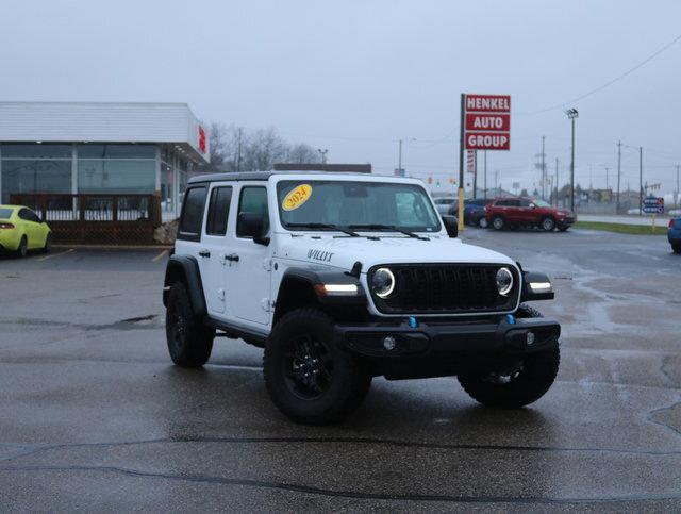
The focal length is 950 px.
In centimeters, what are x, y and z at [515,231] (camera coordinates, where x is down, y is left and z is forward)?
(-125, -858, 4634)

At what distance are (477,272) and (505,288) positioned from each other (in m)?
0.30

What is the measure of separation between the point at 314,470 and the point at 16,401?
3.19 meters

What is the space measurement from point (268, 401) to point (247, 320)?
749 millimetres

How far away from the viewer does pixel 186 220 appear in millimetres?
9945

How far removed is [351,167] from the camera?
96.3 ft

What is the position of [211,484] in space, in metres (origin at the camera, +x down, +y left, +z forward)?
(1.33, 0.75, 5.52)

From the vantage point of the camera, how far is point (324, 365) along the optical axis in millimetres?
6934

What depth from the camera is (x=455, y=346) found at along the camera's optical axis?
661 centimetres

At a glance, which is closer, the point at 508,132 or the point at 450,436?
the point at 450,436

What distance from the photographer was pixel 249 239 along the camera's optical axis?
8305 millimetres

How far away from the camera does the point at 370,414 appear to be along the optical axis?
7516 mm

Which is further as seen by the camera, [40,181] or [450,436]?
[40,181]

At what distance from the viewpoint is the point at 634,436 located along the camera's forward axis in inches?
268

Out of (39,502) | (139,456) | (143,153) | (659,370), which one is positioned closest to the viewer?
(39,502)

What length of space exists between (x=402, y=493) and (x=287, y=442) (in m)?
1.35

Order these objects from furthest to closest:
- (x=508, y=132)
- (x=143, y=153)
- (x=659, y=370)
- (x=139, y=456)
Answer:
(x=508, y=132), (x=143, y=153), (x=659, y=370), (x=139, y=456)

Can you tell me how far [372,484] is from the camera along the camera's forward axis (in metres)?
5.57

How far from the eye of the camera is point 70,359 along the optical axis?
33.0ft

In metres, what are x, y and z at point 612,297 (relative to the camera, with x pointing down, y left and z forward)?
(0.75, -5.05, 17.56)

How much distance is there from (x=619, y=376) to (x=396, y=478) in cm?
434

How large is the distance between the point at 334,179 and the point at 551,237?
3219cm
